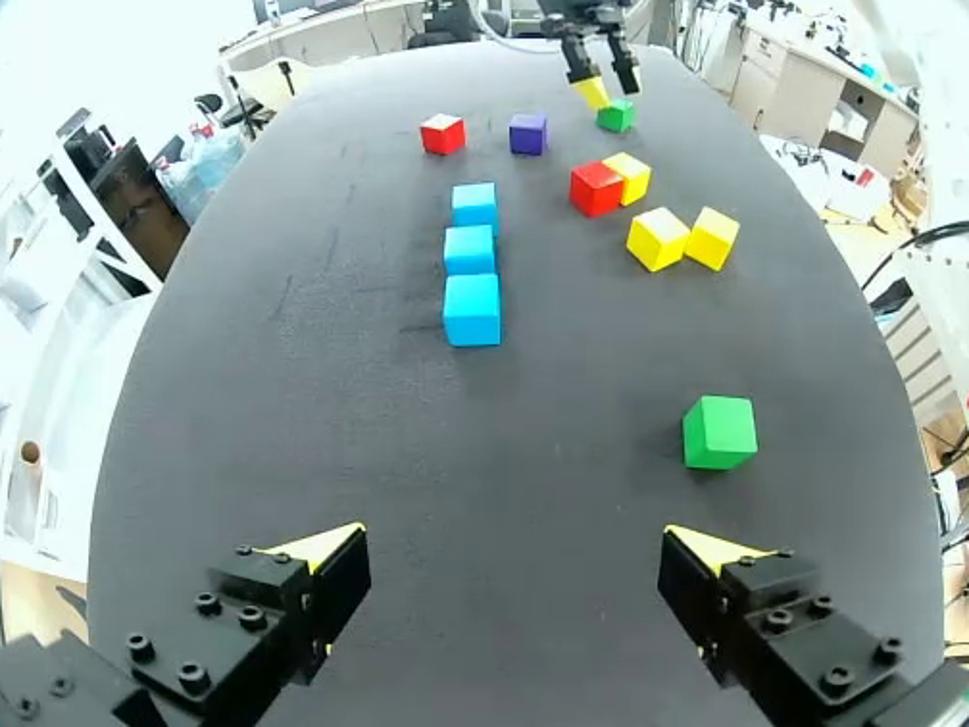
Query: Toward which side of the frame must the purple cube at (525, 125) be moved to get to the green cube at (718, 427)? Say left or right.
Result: Right
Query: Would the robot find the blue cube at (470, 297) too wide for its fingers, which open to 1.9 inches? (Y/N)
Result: N
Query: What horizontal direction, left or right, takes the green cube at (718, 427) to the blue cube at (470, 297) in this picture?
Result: Left
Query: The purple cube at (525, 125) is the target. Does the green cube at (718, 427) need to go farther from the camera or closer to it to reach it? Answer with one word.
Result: Farther
